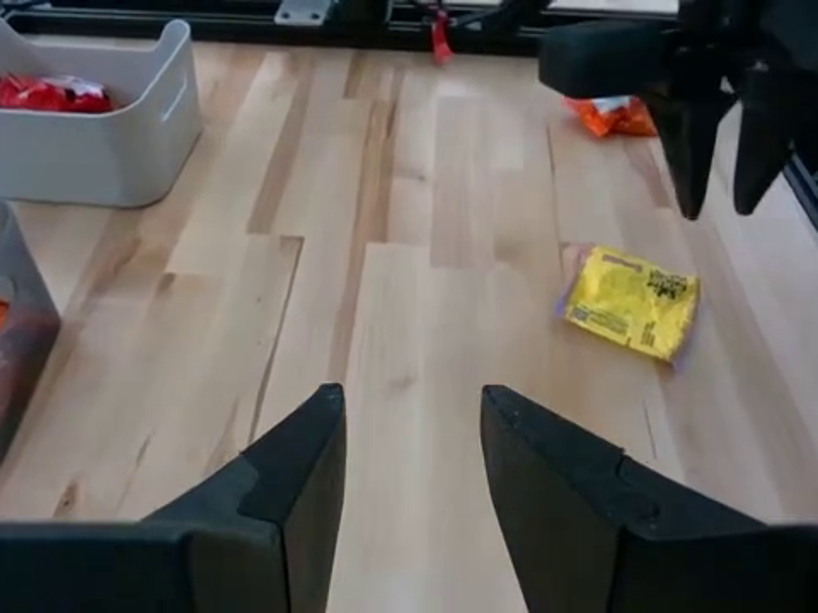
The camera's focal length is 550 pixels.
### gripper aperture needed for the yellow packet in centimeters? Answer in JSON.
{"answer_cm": 7.3}

